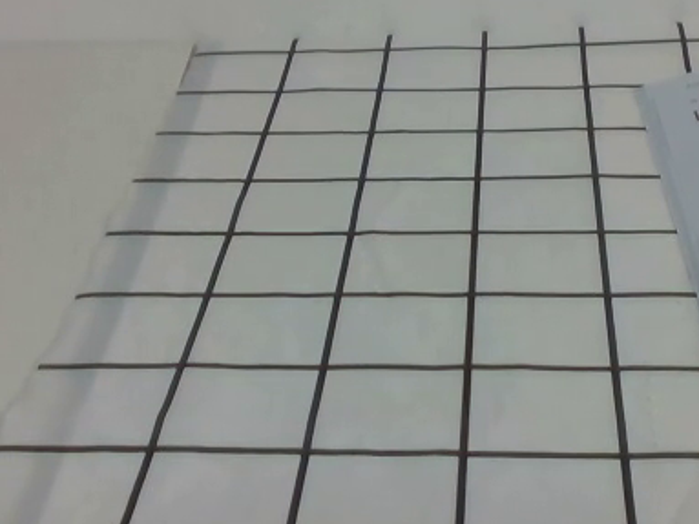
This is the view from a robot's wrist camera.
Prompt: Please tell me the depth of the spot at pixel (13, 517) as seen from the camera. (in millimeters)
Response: approximately 327 millimeters

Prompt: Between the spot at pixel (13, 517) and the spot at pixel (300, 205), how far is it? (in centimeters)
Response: approximately 17.4 centimeters

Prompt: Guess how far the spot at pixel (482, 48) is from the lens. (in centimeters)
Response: approximately 54.7 centimeters

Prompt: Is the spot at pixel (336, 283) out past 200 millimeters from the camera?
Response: yes

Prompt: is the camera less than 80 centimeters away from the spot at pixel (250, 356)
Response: yes

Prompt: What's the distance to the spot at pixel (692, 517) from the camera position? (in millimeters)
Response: approximately 298 millimeters

